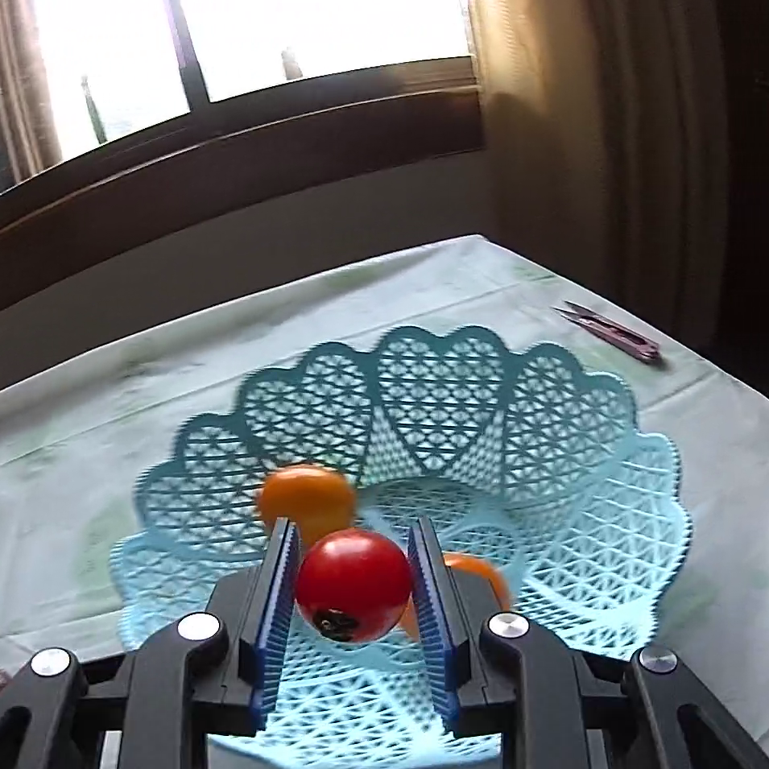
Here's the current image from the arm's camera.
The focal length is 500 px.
Not the length, the width: how wide is the small red fruit near column 356, row 578 in cm? Answer: Approximately 2.5 cm.
Given the light blue lattice basket near column 526, row 458 and the small red fruit near column 356, row 578, return the one closer to the camera. Answer: The small red fruit.
